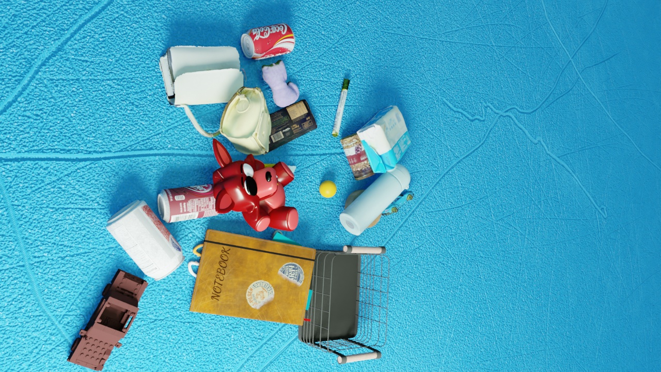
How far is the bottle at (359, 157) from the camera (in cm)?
113.6
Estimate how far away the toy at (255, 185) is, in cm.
92.8
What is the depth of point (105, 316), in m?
0.796
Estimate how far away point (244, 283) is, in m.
0.964
